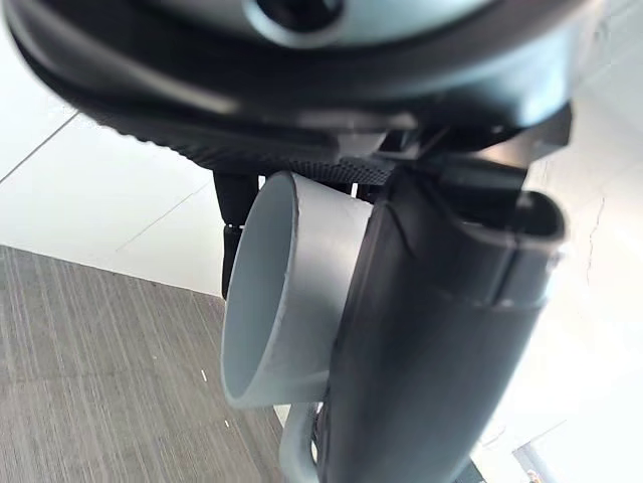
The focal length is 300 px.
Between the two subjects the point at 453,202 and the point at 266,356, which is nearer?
the point at 453,202

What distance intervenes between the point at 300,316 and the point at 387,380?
28 mm

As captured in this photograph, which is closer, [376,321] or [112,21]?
[112,21]

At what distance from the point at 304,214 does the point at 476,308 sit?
5.3cm

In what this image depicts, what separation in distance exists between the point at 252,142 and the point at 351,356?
0.161 feet

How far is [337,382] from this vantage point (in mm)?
75

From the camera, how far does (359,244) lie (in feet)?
0.30

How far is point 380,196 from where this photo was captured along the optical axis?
0.212 ft

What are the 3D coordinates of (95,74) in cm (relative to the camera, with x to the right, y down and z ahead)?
(-3.5, -2.6, 4.5)

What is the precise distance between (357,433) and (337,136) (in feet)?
0.20

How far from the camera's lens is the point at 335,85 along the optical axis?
0.152ft

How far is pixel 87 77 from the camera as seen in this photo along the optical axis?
4.5 cm

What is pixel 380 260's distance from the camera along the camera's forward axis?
0.198 ft

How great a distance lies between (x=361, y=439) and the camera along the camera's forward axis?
0.07 meters

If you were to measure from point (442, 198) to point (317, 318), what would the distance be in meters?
0.04

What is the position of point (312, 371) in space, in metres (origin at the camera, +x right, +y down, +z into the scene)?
(-0.006, 0.032, 0.082)

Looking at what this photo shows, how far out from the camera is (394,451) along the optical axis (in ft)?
0.21

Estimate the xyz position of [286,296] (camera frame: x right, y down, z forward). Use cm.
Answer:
(-1.2, 1.1, 7.7)

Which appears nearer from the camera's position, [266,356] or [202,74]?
[202,74]

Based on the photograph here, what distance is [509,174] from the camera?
57 millimetres

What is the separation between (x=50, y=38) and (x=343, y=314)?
0.07 m
